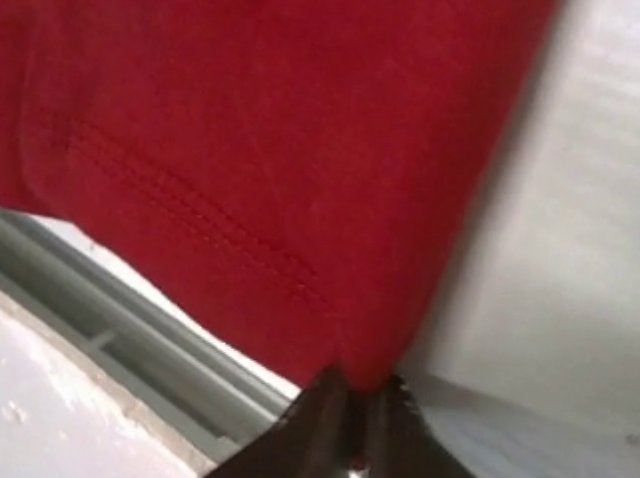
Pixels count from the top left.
The picture puts the spot at column 108, row 126 at a depth of 7.0 inches.
The camera is separated from the spot at column 96, row 405 by 9.2 inches.
From the camera's viewpoint, the closer of the spot at column 321, row 411 and the spot at column 256, row 216 is the spot at column 321, row 411.
Seen from the camera, the spot at column 571, row 238 lies at a depth of 4.4 inches.
